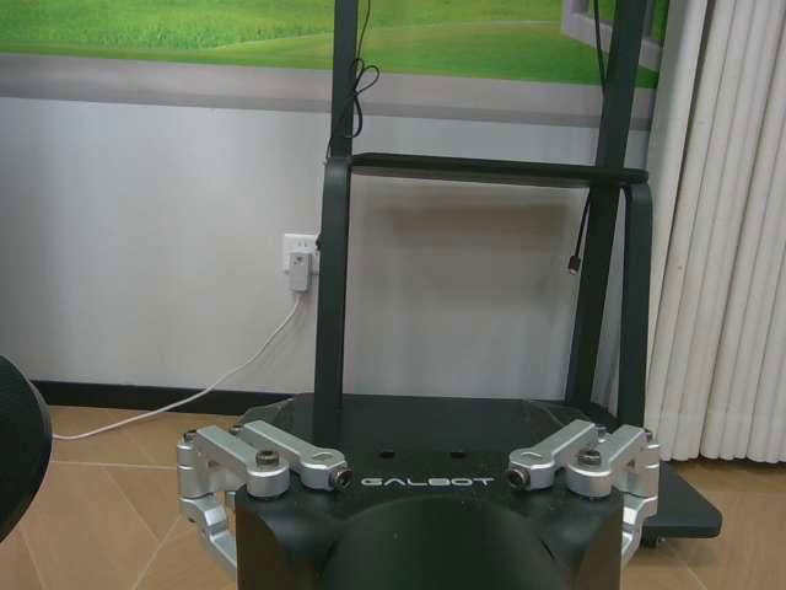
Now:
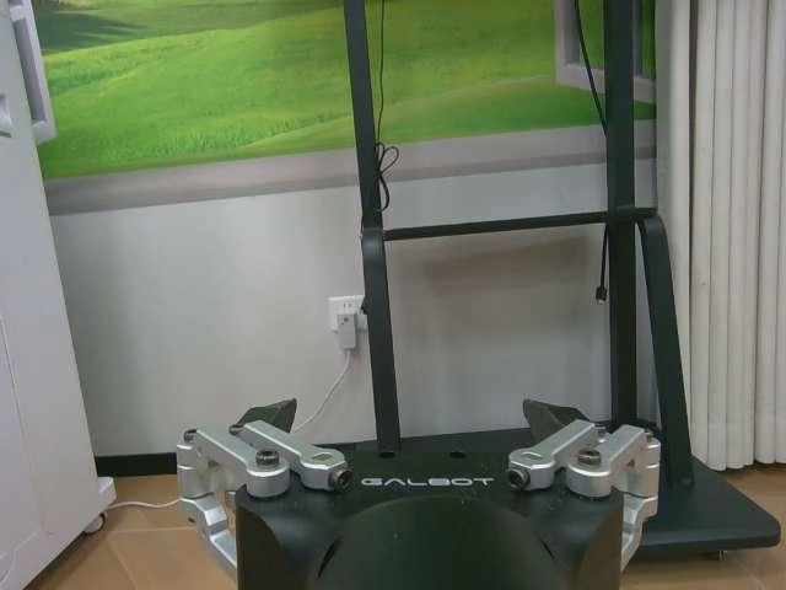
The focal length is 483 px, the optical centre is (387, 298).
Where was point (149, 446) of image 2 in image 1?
[64, 374]
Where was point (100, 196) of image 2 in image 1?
[31, 80]
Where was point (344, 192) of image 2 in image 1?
[313, 118]
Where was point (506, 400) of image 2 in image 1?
[456, 368]
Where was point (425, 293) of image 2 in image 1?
[389, 242]
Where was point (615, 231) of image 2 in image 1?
[598, 201]
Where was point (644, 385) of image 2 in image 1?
[601, 368]
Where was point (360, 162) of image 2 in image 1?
[335, 82]
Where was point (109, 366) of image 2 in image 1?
[26, 279]
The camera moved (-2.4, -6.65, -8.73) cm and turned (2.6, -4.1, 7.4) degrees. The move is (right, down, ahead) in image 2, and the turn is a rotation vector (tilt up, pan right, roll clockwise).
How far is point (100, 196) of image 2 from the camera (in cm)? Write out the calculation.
Same point in image 1: (31, 80)
Lens distortion: small
With the camera's turn undone = (31, 80) rotated by (-2.6, 4.1, -7.4) degrees = (65, 158)
Parallax in y = 158 - 196 = -38 px
Pixels from centre = 158 - 298 = -140 px
Depth = (focal length * move down - pixels from centre * move ahead) / parallax = (483 * (-6.65) - (-140) * (-8.73)) / (-38) = (-3211.95 - 1222.2) / (-38) = -4434.15 / (-38) = 116.7 cm
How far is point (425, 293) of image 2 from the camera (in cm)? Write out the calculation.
Same point in image 1: (389, 242)
Lens distortion: small
With the camera's turn undone = (389, 242) rotated by (-2.6, 4.1, -7.4) degrees = (418, 262)
Parallax in y = 262 - 293 = -31 px
Pixels from centre = 262 - 298 = -36 px
Depth = (focal length * move down - pixels from centre * move ahead) / parallax = (483 * (-6.65) - (-36) * (-8.73)) / (-31) = (-3211.95 - 314.28) / (-31) = -3526.23 / (-31) = 113.7 cm
